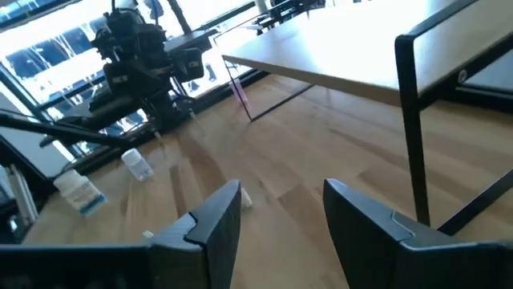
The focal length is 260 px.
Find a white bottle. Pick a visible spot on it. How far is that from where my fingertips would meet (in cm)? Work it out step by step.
Where the fingertips would meet: at (286, 188), depth ≈ 10.9 cm
White bottle: at (139, 168), depth ≈ 51.0 cm
Ahead = object depth - fingertip depth = 51.0 - 10.9 = 40.1 cm
Right of the fingertips ≈ -25.1 cm
Down from the fingertips ≈ 2.8 cm
Distance = √(ahead² + right² + down²) = √(40.1² + (-25.1)² + 2.8²) = 47.4 cm
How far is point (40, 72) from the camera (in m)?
2.667
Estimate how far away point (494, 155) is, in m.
0.270
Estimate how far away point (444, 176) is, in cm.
27.2
